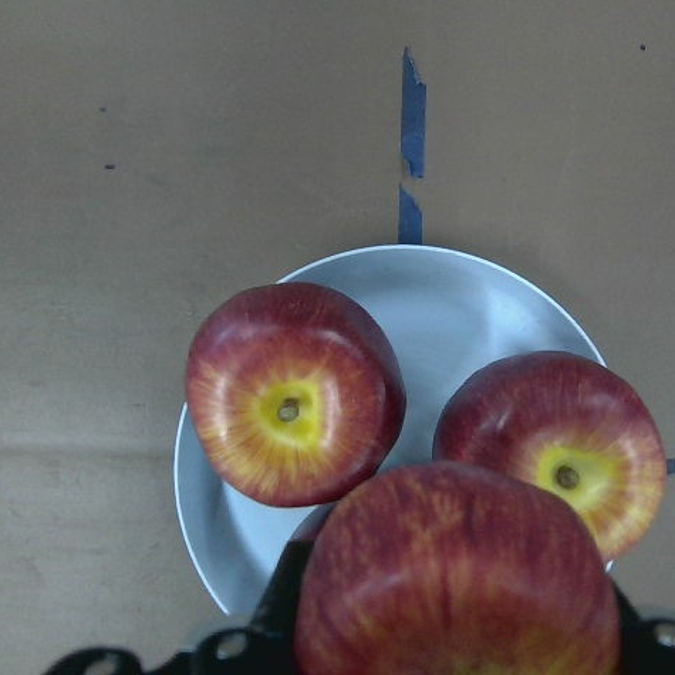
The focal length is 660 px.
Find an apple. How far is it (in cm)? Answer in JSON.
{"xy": [297, 394], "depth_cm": 21.1}
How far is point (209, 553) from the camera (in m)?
0.270
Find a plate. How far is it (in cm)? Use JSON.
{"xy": [455, 311], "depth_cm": 27.3}
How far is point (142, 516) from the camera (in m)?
0.285
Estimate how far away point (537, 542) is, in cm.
11.4
